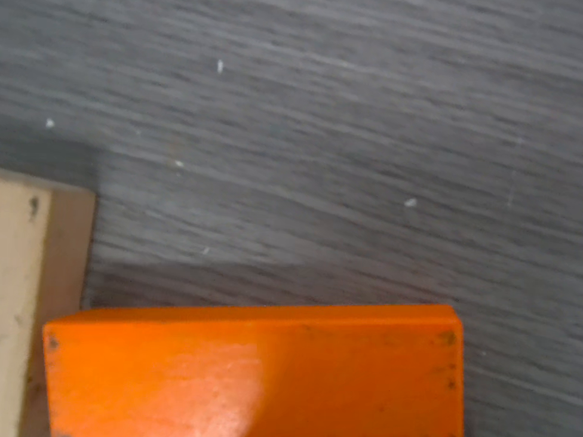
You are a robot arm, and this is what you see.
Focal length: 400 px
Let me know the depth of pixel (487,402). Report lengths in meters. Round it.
0.09 m
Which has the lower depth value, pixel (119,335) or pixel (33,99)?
pixel (119,335)
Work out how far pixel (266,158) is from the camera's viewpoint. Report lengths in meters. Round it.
0.10 m
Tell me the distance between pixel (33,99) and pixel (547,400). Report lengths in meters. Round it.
0.14 m
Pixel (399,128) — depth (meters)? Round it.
0.09 m
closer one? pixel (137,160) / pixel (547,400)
pixel (547,400)
